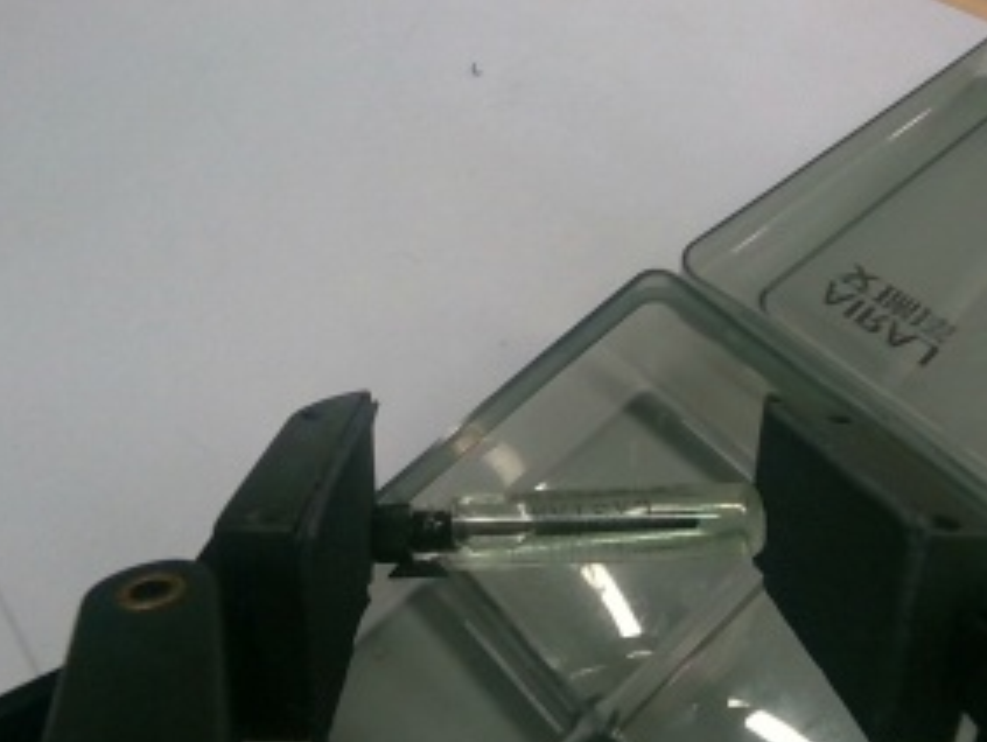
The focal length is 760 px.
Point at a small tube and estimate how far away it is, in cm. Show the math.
Location: (670, 523)
Opposite edges: (407, 534), (760, 518)
Size in the image = sqrt((760 - 407)**2 + (534 - 518)**2) = 353 px
True size ~ 3.9 cm
Distance from the camera = focal length * true size / size in the image = 760 * 3.9 / 353 = 8.4 cm
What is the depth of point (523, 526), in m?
0.084
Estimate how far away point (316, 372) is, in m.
0.191
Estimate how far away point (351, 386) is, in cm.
18.8
